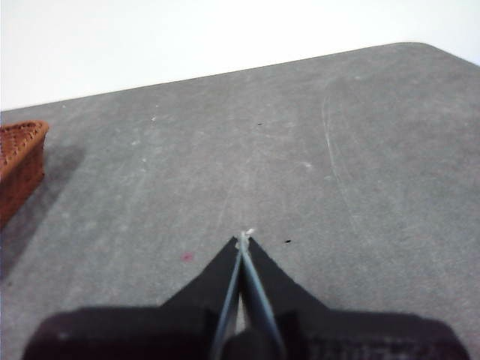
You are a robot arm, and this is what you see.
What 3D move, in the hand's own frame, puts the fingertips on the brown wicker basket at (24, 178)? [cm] 25.5 left, 6.8 down, 25.1 forward
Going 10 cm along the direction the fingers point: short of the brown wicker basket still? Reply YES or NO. YES
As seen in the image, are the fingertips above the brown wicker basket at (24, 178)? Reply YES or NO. NO
